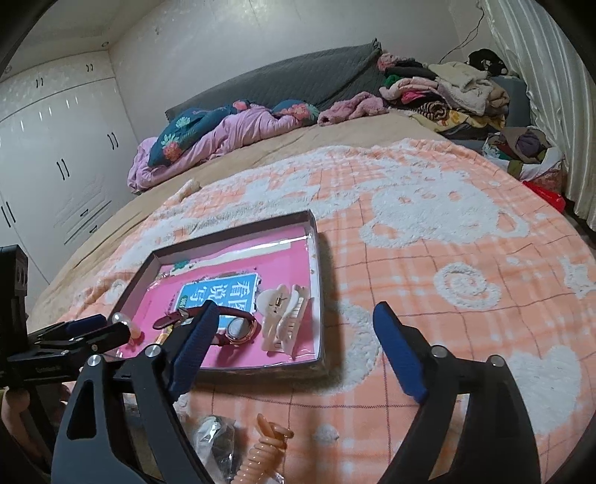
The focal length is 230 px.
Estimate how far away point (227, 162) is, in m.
1.079
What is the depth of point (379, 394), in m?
0.135
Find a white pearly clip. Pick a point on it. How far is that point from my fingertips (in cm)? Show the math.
Where the fingertips would meet: pixel (297, 307), depth: about 12.9 cm
White pearly clip: pixel (282, 308), depth: about 19.3 cm
Ahead = object depth - fingertip depth = 19.3 - 12.9 = 6.4 cm
Right of the fingertips: about -1.3 cm
Down from the fingertips: about 1.9 cm
Straight-line distance = sqrt(ahead^2 + right^2 + down^2) = sqrt(6.4^2 + (-1.3)^2 + 1.9^2) = 6.8 cm
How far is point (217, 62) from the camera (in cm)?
163.5
